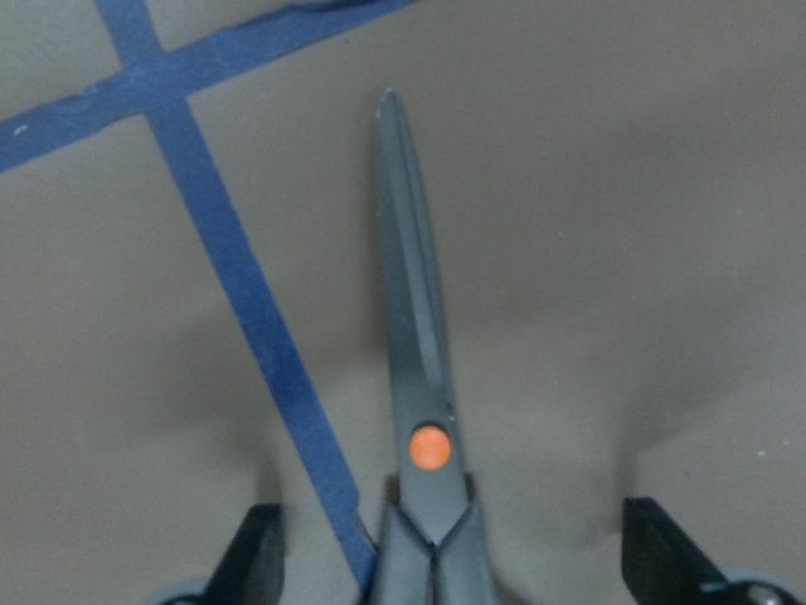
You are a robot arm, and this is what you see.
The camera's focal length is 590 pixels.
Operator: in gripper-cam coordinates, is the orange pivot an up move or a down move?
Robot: Shift up.
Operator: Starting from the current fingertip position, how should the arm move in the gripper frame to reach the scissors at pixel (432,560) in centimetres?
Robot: Should be 0.5 cm to the left, 0.2 cm down and 2.0 cm back.
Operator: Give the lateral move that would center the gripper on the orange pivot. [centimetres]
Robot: Approximately 0.6 cm to the left.
